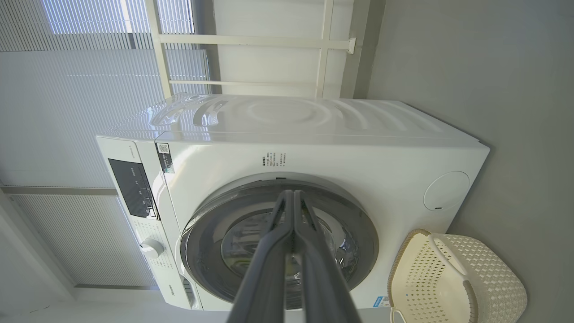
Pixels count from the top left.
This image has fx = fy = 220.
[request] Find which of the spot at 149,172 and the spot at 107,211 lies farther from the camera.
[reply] The spot at 107,211.
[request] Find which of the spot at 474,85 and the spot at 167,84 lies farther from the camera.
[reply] The spot at 167,84.
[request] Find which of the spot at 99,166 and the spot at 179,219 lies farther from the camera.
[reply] The spot at 99,166.
